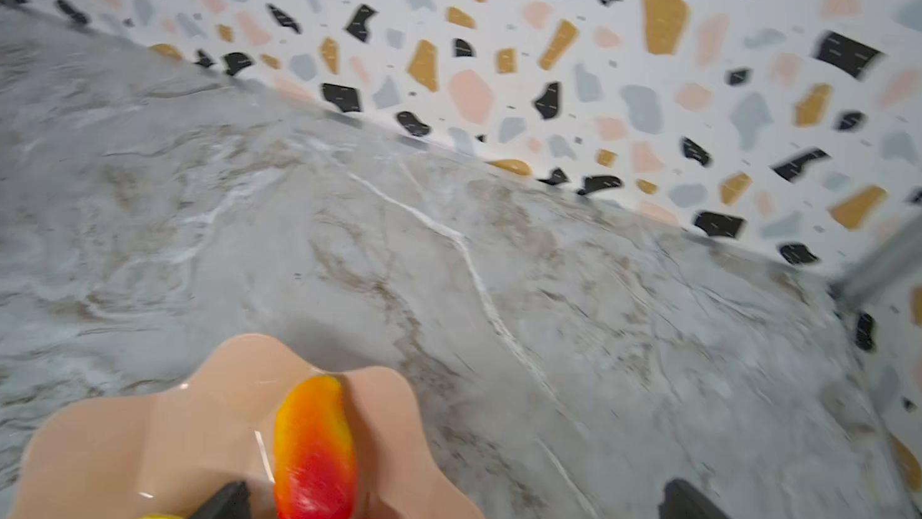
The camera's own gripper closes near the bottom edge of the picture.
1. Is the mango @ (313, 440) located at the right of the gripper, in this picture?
no
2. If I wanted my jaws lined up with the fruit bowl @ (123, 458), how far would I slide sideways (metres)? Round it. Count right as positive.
-0.19
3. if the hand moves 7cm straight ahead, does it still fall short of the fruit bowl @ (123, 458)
yes
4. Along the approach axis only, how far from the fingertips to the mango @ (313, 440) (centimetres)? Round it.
10
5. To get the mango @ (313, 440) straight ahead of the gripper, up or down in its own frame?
down
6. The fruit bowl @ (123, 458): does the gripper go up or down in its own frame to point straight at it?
down
